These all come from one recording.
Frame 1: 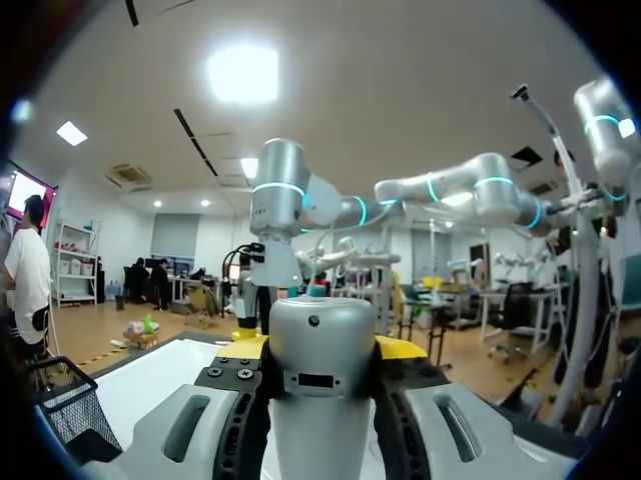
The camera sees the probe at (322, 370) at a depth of seven centimetres.
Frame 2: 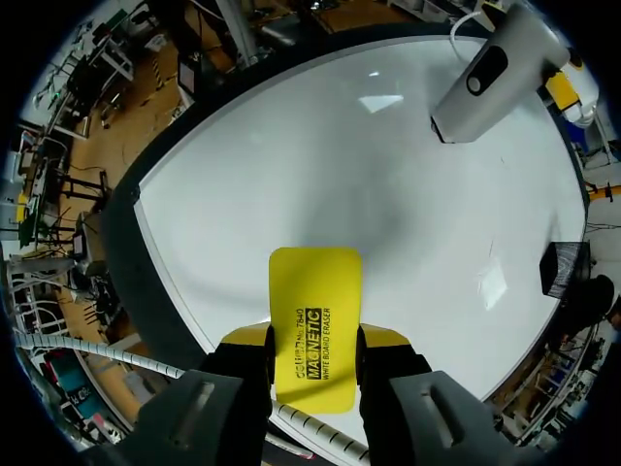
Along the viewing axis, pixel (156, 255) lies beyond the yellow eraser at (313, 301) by ten centimetres.
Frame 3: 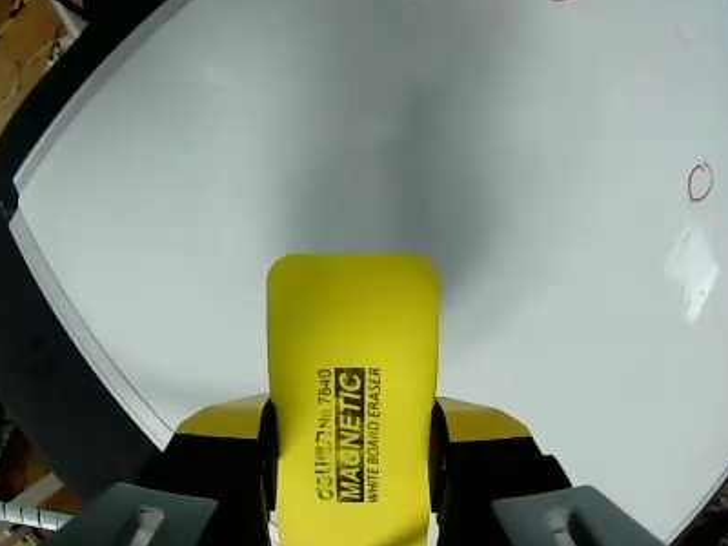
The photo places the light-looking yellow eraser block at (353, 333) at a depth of nine centimetres.
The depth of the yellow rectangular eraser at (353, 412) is nine centimetres.
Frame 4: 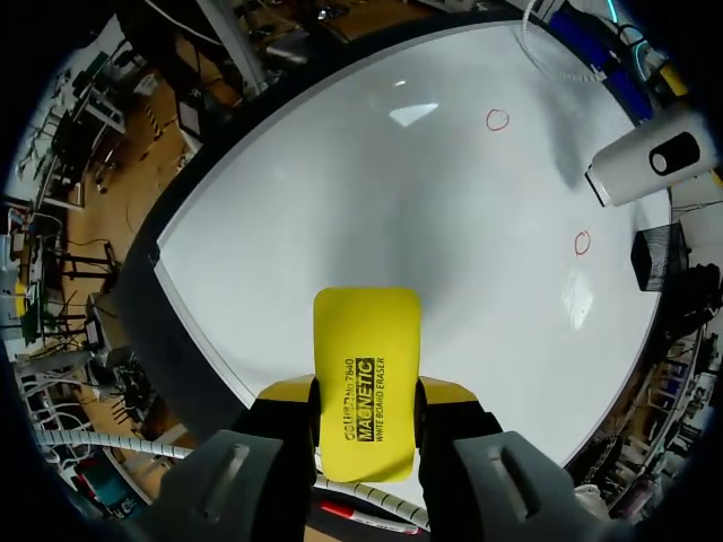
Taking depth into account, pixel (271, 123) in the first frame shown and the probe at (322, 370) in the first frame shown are two hundred fifty-six centimetres apart.
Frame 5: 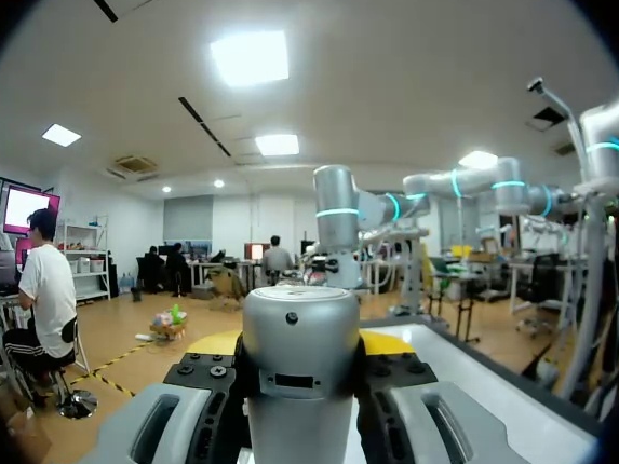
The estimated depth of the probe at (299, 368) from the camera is seven centimetres.
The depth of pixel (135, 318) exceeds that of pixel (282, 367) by two hundred forty-one centimetres.
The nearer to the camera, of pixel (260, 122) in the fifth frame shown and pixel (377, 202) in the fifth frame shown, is pixel (377, 202) in the fifth frame shown.
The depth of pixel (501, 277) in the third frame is eighteen centimetres.
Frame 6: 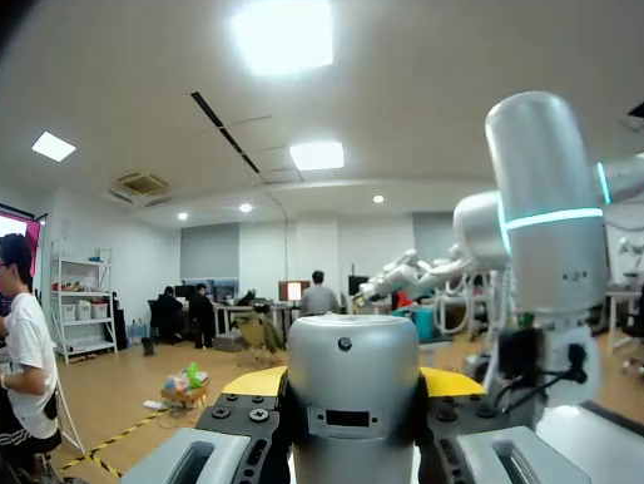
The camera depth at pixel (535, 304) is fifteen centimetres.
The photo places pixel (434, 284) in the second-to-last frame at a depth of three hundred sixty-two centimetres.
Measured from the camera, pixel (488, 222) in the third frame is eighteen centimetres away.
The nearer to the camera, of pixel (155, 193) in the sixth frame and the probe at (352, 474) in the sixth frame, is the probe at (352, 474) in the sixth frame.
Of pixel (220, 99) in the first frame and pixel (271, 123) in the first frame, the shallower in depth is pixel (220, 99) in the first frame.
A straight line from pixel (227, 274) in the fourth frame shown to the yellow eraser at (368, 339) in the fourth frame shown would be sixteen centimetres long.
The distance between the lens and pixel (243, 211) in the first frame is four hundred eighty centimetres.
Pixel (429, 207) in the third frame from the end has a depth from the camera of eighteen centimetres.
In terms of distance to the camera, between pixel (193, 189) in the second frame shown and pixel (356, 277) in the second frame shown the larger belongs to pixel (193, 189) in the second frame shown.
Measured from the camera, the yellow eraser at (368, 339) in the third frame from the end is nine centimetres away.
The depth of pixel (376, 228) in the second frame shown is eighteen centimetres.
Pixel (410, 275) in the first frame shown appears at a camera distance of four hundred thirty-nine centimetres.
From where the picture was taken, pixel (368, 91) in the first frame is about one hundred fifty-eight centimetres away.
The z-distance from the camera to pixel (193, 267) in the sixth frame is five hundred eight centimetres.
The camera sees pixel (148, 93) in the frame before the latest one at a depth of one hundred fifty-nine centimetres.
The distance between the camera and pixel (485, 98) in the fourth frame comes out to eighteen centimetres.
